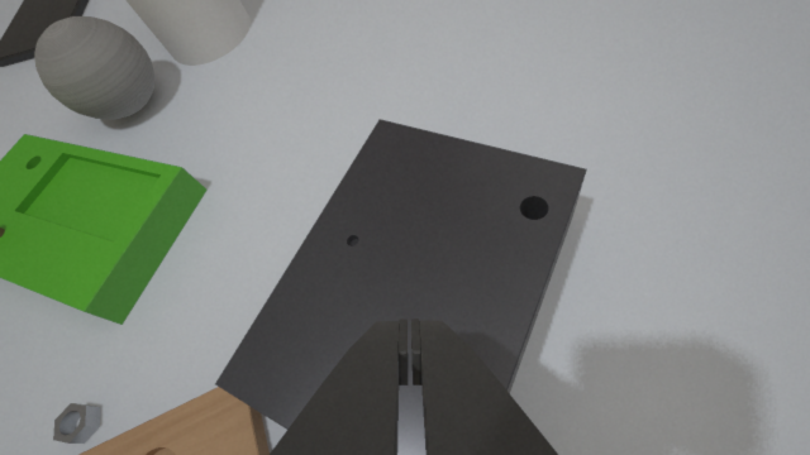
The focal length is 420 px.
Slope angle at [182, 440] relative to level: 0°
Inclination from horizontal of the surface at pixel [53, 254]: 0°
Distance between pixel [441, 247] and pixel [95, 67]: 25.3 cm
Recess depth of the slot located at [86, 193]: 0.5 cm
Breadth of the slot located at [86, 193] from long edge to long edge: 4.4 cm
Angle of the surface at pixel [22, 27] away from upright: 90°
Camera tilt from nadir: 31°
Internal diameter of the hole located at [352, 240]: 0.5 cm
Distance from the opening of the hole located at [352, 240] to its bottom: 0.4 cm
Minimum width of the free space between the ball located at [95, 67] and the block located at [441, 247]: 18.9 cm
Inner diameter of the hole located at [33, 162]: 1.1 cm
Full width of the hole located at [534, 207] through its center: 1.1 cm
